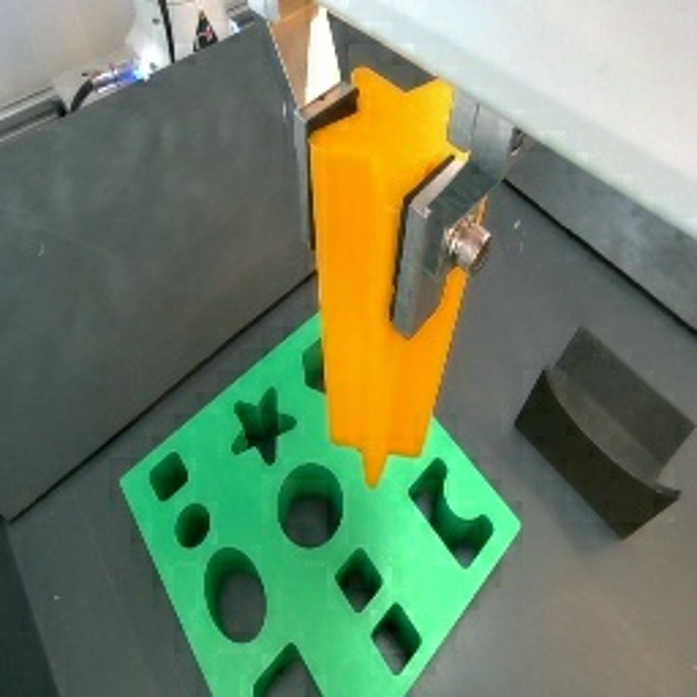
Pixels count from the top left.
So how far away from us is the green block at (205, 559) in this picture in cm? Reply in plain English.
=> I'd say 31.7 centimeters.
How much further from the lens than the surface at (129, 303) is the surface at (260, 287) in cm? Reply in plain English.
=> About 6.6 centimeters further away.
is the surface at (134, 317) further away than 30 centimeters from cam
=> Yes.
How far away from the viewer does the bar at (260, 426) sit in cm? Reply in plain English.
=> I'd estimate 39.5 centimeters.
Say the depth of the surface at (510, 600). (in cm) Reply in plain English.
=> The camera is 35.5 centimeters from the surface at (510, 600).
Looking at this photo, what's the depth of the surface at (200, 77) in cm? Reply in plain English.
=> 42.5 centimeters from the camera.
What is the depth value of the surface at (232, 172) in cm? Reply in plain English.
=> It's 44.8 centimeters away.
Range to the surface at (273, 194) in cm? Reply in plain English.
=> Around 47.3 centimeters.
